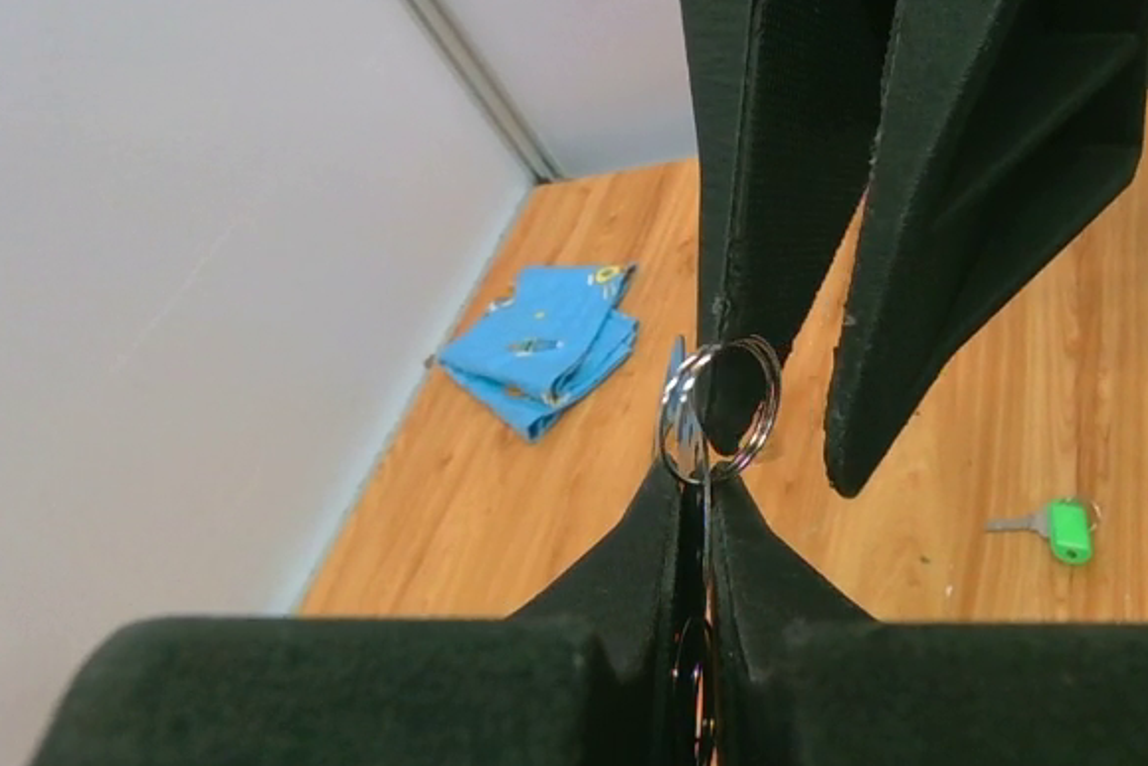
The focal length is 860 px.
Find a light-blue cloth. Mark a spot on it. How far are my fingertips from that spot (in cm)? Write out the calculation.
Where the fingertips would meet: at (697, 467), depth ~ 14.9 cm
Light-blue cloth: at (549, 341), depth ~ 81.6 cm
Forward = object depth - fingertip depth = 81.6 - 14.9 = 66.7 cm
Right of the fingertips ~ -14.5 cm
Down from the fingertips ~ -3.7 cm
Straight-line distance = sqrt(forward**2 + right**2 + down**2) = sqrt(66.7**2 + (-14.5)**2 + (-3.7)**2) = 68.4 cm
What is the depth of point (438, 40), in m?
0.962
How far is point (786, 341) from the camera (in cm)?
13.6
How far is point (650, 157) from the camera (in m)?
1.037
